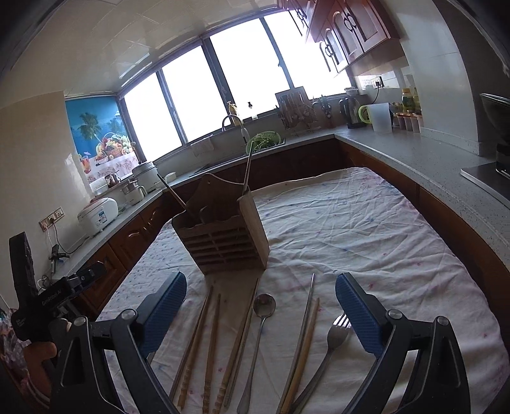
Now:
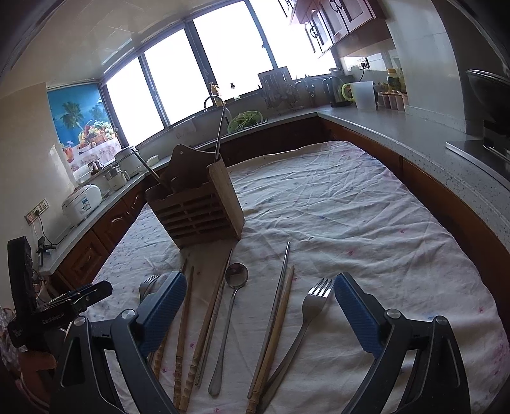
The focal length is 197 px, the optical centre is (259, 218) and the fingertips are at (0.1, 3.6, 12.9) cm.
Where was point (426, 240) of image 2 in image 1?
[440, 272]
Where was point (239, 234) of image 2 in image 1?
[265, 264]
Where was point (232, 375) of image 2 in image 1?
[260, 397]
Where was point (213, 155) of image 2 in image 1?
[241, 187]
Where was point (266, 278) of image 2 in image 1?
[293, 309]
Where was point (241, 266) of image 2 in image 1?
[269, 297]
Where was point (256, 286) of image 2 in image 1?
[283, 316]
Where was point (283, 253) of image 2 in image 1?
[308, 285]
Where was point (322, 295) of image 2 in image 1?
[345, 325]
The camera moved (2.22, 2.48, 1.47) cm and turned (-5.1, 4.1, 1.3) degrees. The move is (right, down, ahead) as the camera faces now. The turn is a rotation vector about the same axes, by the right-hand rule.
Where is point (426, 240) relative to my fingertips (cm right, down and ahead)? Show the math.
In image 1: (440, 272)
Lens distortion: too large to triangulate
Depth ~ 19.0 cm
Right of the camera ~ 22.4 cm
Down from the camera ~ 2.9 cm
From the fingertips = (right, down, depth) - fingertips = (22.4, 2.9, 19.0) - (0.1, 3.6, 12.9) = (22.3, -0.7, 6.1) cm
Is that point where the fingertips would close? no
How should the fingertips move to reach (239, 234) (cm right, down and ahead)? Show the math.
In image 1: (265, 264)
Lens distortion: small
Corrected for the turn = (265, 264) rotated by (5.1, -4.1, -1.3) degrees = (252, 246)
Shift in x = 252 - 239 = 13 px
Pixels from centre = 252 - 259 = -7 px
Depth = (focal length * move right - pixels from centre * move ahead) / shift = (197 * 2.22 - (-7) * 1.47) / 13 = (437.34 - (-10.29)) / 13 = 447.63 / 13 = 34.4 cm
Right of the camera = (x - centre x) * depth / focal length = (239 - 259) * 34.4 / 197 = -3.5 cm
Down from the camera = (y - centre y) * depth / focal length = (234 - 218) * 34.4 / 197 = 2.8 cm
From the fingertips = (right, down, depth) - fingertips = (-3.5, 2.8, 34.4) - (0.1, 3.6, 12.9) = (-3.6, -0.8, 21.5) cm
Is that point where the fingertips would close? no
